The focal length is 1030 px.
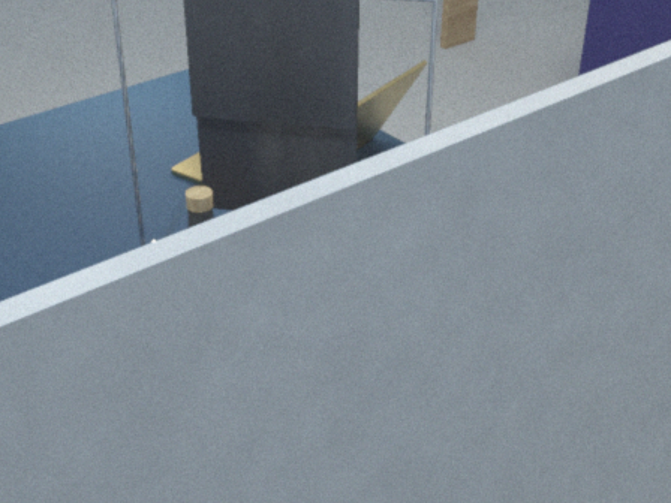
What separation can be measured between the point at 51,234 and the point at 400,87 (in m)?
0.632

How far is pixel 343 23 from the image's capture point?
1.282 m

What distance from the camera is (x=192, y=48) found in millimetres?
1332

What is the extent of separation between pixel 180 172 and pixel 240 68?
1.626 feet

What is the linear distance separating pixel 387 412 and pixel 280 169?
0.692 meters

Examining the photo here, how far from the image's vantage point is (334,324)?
70.0 centimetres

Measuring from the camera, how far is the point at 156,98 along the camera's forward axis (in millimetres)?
2079

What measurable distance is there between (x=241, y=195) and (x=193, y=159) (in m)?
0.404

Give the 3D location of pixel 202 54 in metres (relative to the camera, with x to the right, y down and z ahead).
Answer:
(-0.171, -0.254, 1.334)

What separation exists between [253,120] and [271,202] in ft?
2.478

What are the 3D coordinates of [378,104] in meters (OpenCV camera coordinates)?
(0.071, -0.247, 1.734)

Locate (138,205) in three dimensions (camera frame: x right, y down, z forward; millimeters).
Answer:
(-283, -66, 1482)

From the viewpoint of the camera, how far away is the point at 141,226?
4.926 feet

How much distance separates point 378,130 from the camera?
1912mm

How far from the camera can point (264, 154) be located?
1.417 meters

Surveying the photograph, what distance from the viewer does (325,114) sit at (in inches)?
53.15

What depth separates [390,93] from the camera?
1744 mm
